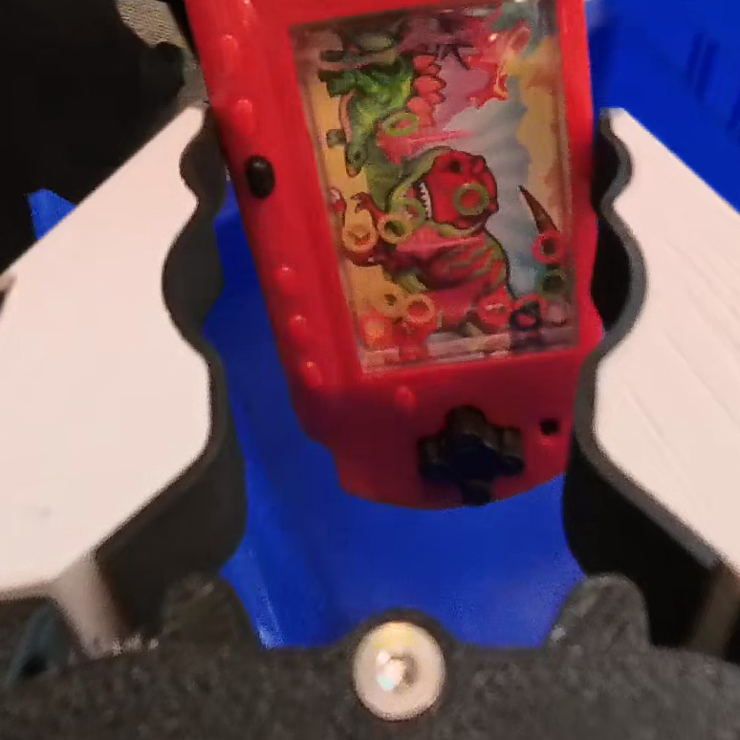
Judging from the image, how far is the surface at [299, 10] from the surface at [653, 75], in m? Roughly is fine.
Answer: Around 0.19 m
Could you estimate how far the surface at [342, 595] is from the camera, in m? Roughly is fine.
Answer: Around 0.27 m
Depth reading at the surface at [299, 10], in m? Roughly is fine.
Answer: Around 0.11 m
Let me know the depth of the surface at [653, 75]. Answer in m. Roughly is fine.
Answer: Around 0.25 m
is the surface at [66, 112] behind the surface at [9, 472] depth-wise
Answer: Yes
